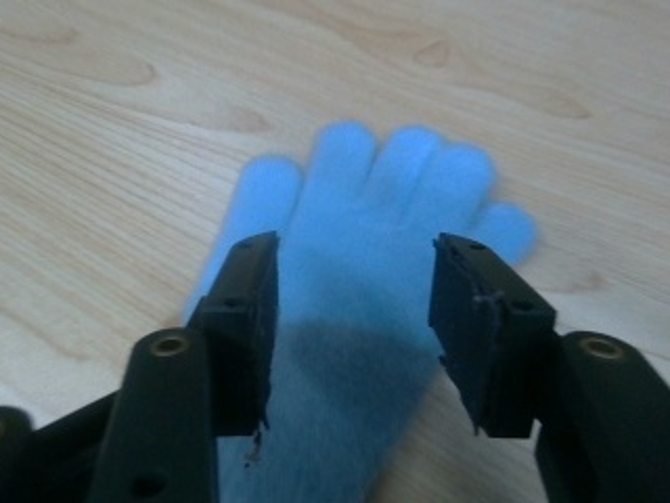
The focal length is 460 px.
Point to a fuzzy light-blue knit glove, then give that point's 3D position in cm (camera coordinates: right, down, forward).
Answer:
(361,260), at (0.6, 0.2, 11.4)

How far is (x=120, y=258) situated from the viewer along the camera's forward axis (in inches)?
5.51

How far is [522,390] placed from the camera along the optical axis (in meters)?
0.075

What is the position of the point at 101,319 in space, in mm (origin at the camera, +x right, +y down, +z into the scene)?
(-70, 20, 132)

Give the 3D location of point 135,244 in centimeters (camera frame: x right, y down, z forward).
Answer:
(-6.4, -0.2, 14.2)

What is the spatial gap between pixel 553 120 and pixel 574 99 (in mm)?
13

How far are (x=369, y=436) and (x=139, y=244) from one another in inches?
3.64

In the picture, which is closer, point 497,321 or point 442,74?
point 497,321

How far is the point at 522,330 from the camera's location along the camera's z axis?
2.80 inches

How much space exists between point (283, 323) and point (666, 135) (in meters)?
0.146

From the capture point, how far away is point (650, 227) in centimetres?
14.6

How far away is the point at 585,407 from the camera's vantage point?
0.059 m

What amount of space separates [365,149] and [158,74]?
87mm

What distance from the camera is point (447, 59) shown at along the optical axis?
0.566ft

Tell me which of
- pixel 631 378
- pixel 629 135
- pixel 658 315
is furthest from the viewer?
pixel 629 135

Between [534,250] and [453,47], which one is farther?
[453,47]

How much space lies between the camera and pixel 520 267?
14.0cm

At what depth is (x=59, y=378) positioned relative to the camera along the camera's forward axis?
125 millimetres
